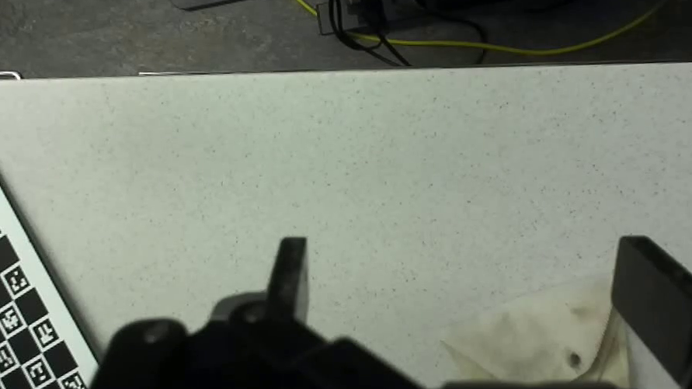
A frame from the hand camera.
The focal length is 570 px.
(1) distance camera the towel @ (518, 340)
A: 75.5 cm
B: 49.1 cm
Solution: B
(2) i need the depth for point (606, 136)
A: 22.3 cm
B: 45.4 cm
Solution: B
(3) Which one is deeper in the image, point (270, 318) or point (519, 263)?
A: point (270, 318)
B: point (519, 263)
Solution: B
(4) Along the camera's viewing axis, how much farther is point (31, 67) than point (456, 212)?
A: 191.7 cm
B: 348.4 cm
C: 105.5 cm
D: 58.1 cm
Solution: C
